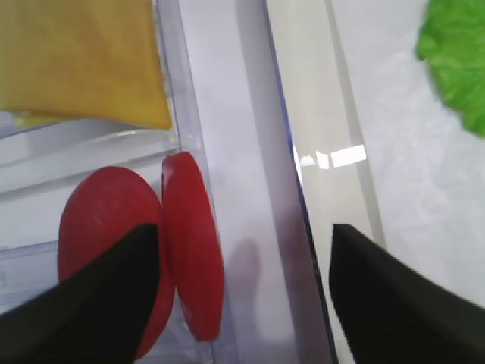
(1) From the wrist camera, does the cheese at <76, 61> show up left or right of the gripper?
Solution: Left.
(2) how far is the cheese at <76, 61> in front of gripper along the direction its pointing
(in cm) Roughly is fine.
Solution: 7 centimeters.
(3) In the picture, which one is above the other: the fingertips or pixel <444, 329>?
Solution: The fingertips.
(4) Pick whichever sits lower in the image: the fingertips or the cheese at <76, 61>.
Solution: The fingertips.
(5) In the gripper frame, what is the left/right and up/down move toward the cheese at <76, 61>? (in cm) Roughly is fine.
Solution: Left 7 centimeters, up 5 centimeters.
